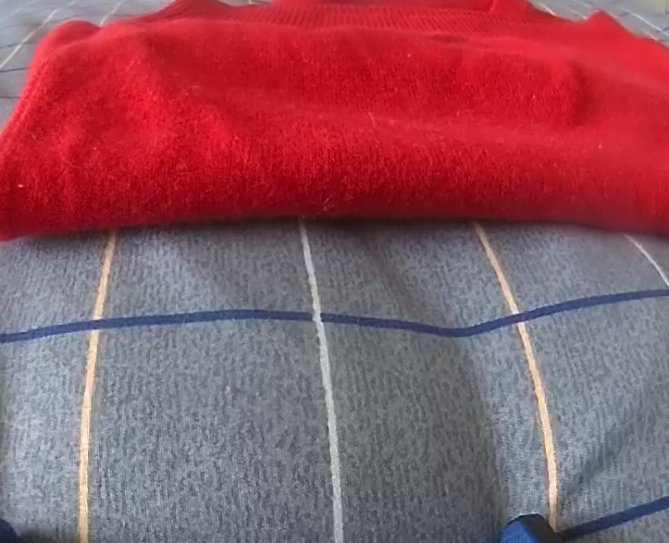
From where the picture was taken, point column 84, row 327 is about 11.2 centimetres away.
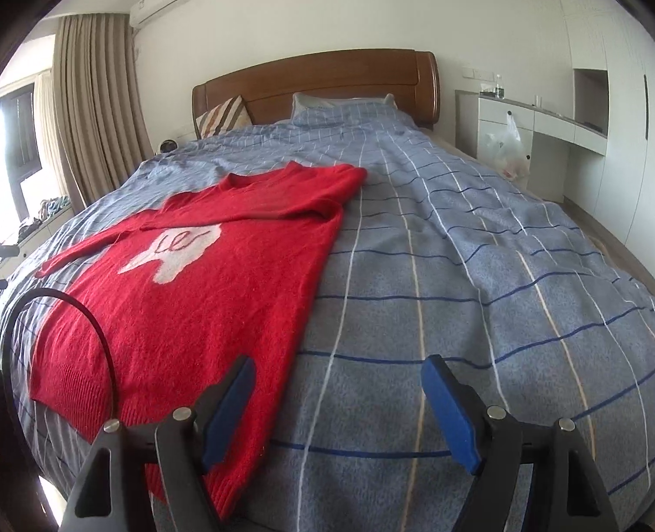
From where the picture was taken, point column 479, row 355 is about 12.9 centimetres away.
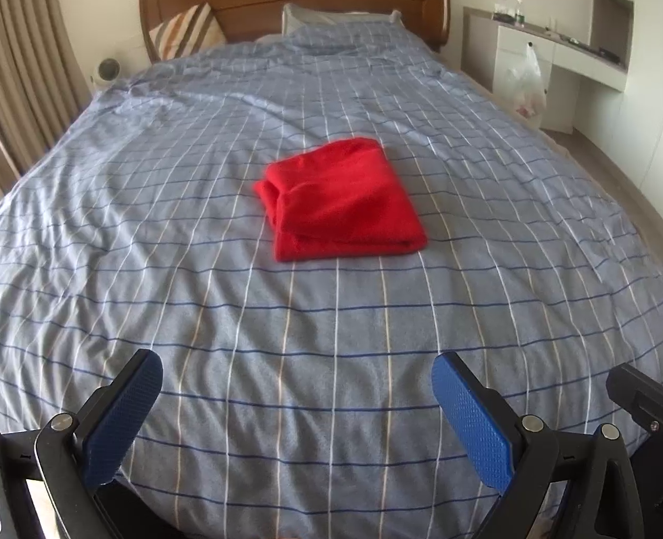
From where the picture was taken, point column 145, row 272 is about 35.8 centimetres away.
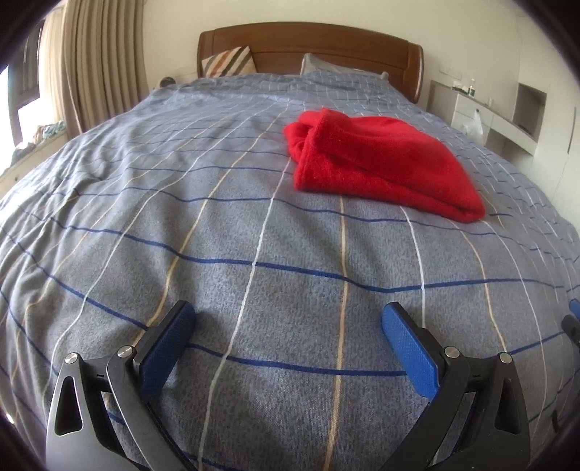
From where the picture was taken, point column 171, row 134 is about 30.3 centimetres away.
